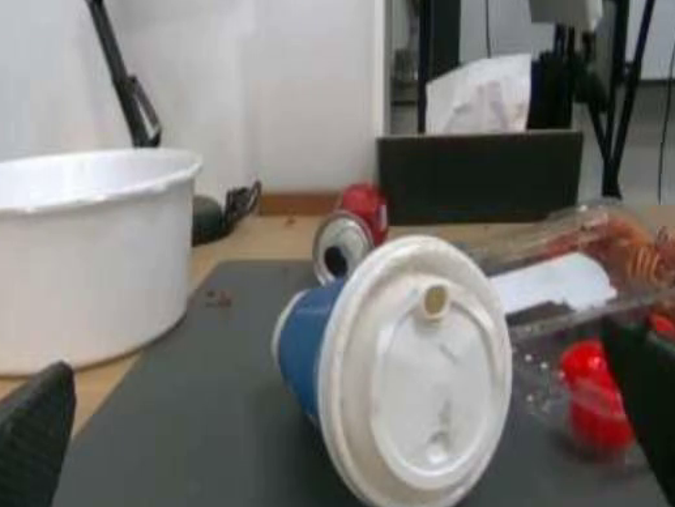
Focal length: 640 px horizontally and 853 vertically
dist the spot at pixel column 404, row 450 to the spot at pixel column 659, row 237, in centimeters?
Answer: 32.8
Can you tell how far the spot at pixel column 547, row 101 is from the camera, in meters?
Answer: 2.307
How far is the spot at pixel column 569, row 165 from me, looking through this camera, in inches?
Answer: 29.6
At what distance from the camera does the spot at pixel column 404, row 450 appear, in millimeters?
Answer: 254
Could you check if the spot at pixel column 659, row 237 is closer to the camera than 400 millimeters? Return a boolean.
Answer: false
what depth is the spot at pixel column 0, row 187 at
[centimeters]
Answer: 52.8
